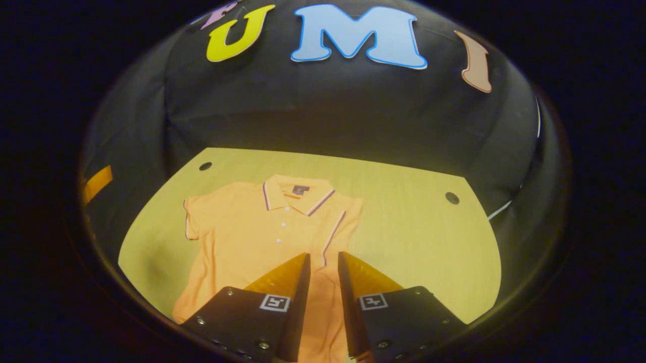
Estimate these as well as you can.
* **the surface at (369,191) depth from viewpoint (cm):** 42
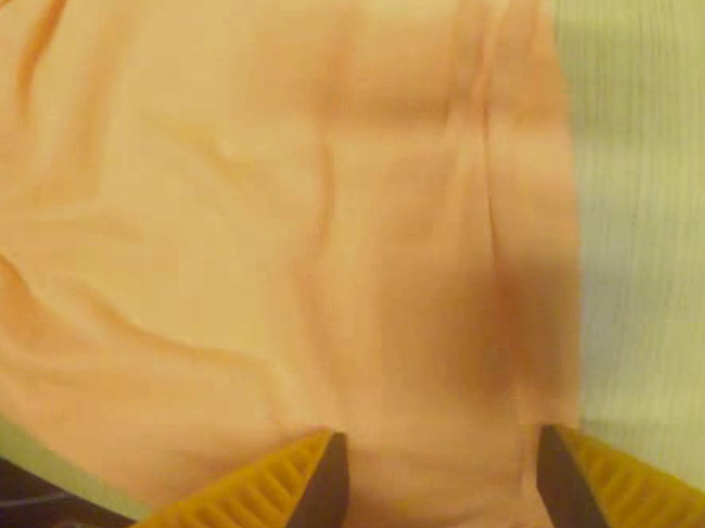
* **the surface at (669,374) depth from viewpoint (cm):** 13
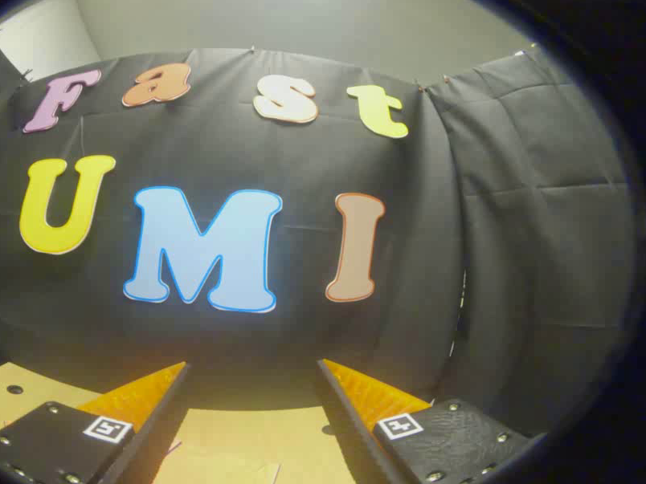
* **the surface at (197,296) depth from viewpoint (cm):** 50
